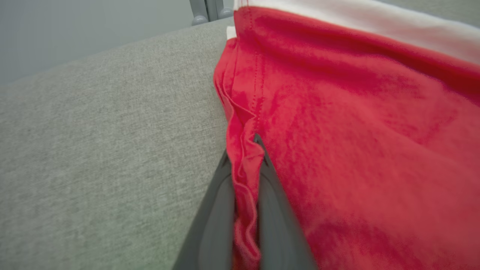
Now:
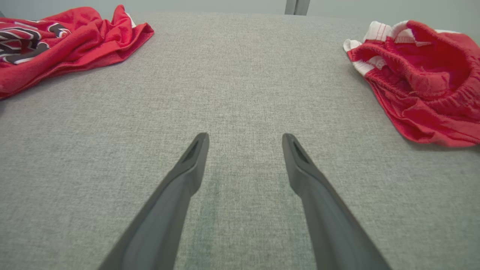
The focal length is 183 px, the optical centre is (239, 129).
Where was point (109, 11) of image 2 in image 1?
out of view
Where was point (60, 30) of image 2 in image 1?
out of view
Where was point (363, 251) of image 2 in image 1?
on the gripper
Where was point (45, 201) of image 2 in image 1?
out of view
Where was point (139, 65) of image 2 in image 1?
out of view
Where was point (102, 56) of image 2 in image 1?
out of view
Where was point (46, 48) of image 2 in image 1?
out of view
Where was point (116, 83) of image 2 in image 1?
out of view
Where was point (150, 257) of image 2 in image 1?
on the gripper
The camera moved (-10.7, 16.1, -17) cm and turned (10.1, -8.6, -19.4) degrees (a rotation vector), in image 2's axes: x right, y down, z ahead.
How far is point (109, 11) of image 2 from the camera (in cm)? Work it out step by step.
Same point in image 1: out of view, so can't triangulate
Depth by eye ~ 57.3 cm
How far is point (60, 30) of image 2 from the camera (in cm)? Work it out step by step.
Same point in image 1: out of view, so can't triangulate
Depth by eye ~ 20.4 cm
